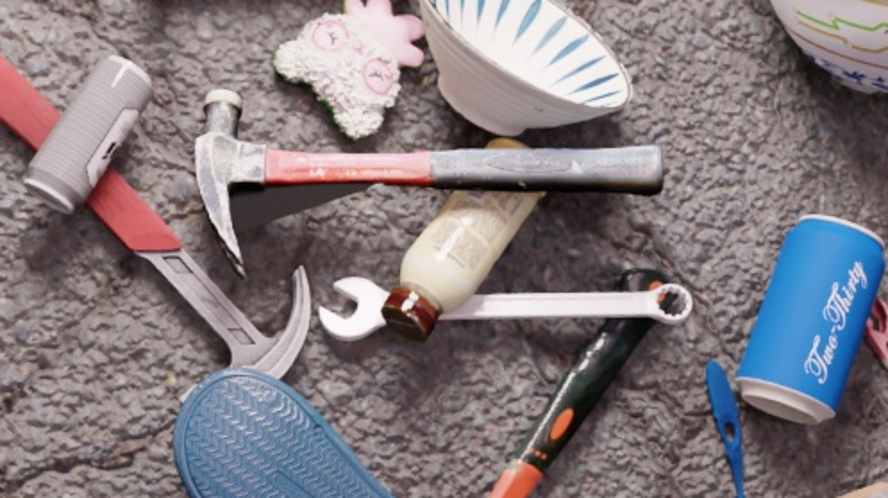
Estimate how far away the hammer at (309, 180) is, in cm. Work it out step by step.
Edge pixels: (202, 133), (659, 192)
Actual size across the line of sight ~ 32.1 cm
Size in the image = sqrt((659 - 202)**2 + (192 - 133)**2) = 461 px
Focal length ~ 1640 px
Distance from the camera = focal length * actual size / size in the image = 1640 * 32.1 / 461 = 114.2 cm
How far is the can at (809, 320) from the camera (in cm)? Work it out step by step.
Edge pixels: (844, 221), (777, 417)
Actual size across the line of sight ~ 15.7 cm
Size in the image = sqrt((844 - 777)**2 + (417 - 221)**2) = 207 px
Distance from the camera = focal length * actual size / size in the image = 1640 * 15.7 / 207 = 124.4 cm
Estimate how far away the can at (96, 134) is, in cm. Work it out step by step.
Edge pixels: (135, 63), (45, 199)
Actual size across the line of sight ~ 11.1 cm
Size in the image = sqrt((135 - 45)**2 + (199 - 63)**2) = 163 px
Distance from the camera = focal length * actual size / size in the image = 1640 * 11.1 / 163 = 111.7 cm
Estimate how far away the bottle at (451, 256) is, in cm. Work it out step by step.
Edge pixels: (509, 192), (406, 338)
Actual size across the line of sight ~ 12.8 cm
Size in the image = sqrt((509 - 406)**2 + (338 - 192)**2) = 179 px
Distance from the camera = focal length * actual size / size in the image = 1640 * 12.8 / 179 = 117.3 cm
